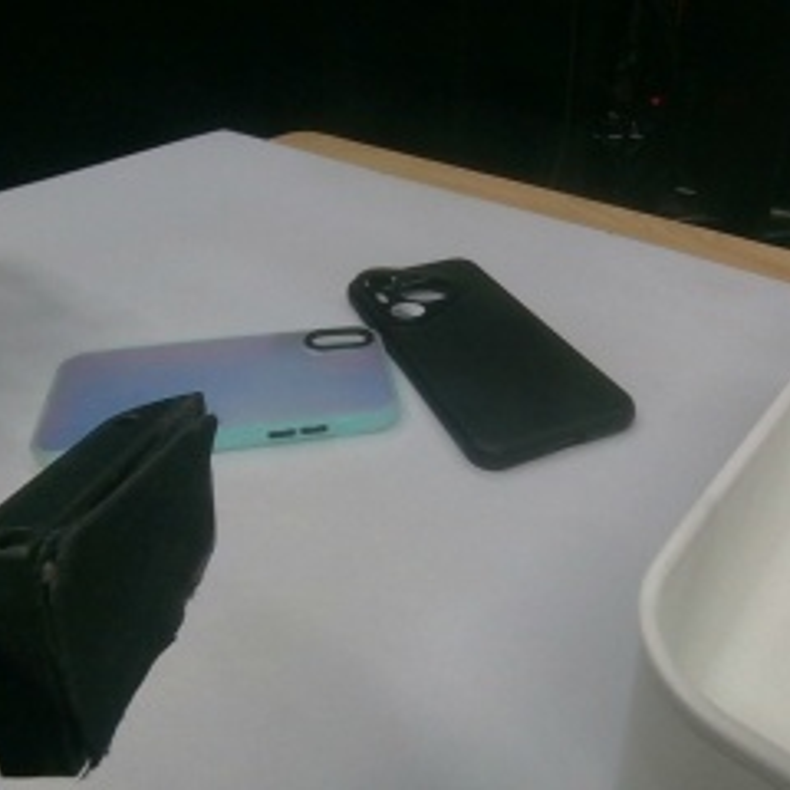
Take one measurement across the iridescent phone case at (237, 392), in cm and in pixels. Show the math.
Real size ~ 15.1 cm
Edge pixels: (41, 413), (394, 377)
Size in the image = sqrt((394 - 41)**2 + (413 - 377)**2) = 355 px
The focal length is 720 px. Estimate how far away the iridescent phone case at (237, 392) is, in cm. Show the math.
Distance = focal length * real size / size in the image = 720 * 15.1 / 355 = 30.6 cm
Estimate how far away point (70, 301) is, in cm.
39.2
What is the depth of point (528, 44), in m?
1.483
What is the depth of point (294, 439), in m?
0.290
